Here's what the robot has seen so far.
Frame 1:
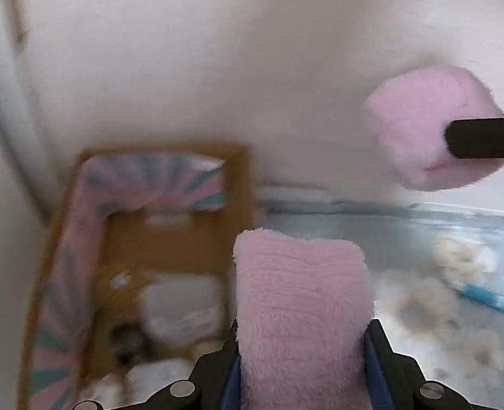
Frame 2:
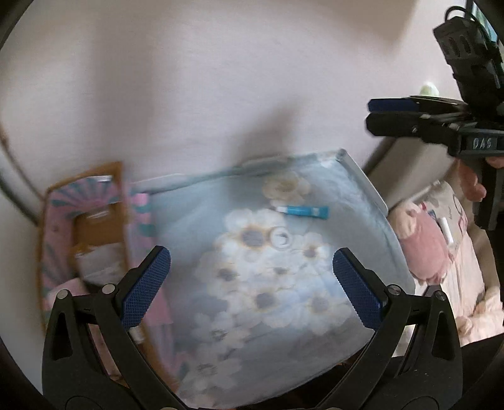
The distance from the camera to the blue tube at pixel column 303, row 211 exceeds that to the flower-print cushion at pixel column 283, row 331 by 11 centimeters.
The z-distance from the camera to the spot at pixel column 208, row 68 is 21 centimeters.
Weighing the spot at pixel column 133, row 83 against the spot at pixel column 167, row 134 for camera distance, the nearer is the spot at pixel column 133, row 83.
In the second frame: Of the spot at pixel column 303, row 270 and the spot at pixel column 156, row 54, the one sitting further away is the spot at pixel column 303, row 270.
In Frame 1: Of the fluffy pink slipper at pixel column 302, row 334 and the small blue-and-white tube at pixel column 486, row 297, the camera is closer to the fluffy pink slipper.
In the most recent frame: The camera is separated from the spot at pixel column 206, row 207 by 37 centimeters.
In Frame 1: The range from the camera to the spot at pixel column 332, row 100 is 29 centimeters.
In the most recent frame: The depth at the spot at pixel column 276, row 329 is 27 centimeters.
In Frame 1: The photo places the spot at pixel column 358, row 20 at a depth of 23 centimeters.
